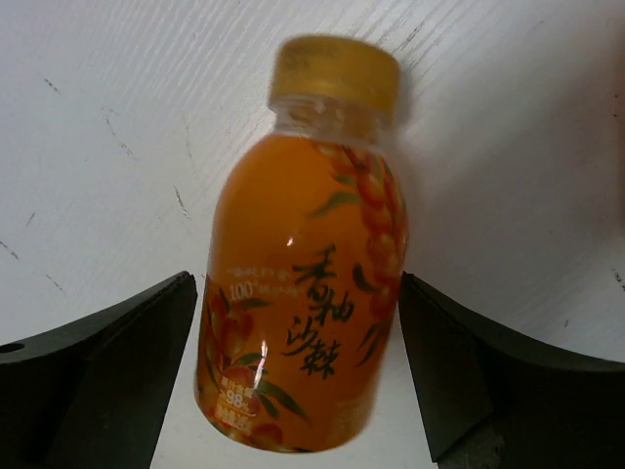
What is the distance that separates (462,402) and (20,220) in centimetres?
23.7

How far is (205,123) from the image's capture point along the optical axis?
0.16 m

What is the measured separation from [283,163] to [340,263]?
0.03 metres

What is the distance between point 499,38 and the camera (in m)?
0.12

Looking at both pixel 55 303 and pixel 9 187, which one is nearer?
pixel 9 187

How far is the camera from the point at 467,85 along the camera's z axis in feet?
0.43

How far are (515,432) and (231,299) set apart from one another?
75 millimetres

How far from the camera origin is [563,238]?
138 millimetres

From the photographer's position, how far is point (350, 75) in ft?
0.37

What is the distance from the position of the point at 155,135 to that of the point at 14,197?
102 mm

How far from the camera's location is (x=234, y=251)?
108 mm

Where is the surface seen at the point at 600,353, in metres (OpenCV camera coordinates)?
(0.112, 0.044, 0.148)

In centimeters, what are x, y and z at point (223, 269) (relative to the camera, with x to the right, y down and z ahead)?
(-2.6, 0.8, 11.2)

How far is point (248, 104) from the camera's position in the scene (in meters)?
0.15

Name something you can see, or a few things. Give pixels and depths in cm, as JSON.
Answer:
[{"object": "orange bottle", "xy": [303, 283], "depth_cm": 10.3}]

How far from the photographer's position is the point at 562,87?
0.403ft

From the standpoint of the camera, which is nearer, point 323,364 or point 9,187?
point 323,364
